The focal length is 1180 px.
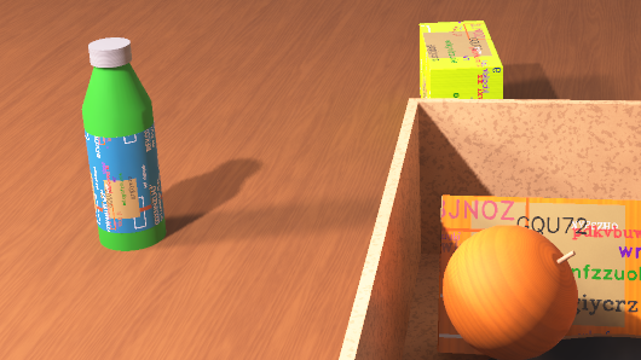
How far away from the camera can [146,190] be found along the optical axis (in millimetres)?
873

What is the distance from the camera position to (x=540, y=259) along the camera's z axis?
0.609 m

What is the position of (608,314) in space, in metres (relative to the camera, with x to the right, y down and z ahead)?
(0.167, 0.078, 0.689)

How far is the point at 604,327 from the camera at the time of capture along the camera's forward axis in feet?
2.260

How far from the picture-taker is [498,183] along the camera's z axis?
0.820 metres

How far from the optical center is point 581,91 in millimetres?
1145

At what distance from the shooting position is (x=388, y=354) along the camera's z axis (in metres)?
0.657

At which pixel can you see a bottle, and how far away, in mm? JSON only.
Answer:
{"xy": [122, 150], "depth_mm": 852}

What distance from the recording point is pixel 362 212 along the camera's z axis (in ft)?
3.040

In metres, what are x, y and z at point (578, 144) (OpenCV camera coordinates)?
(0.174, -0.024, 0.799)

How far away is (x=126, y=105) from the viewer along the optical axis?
843 mm
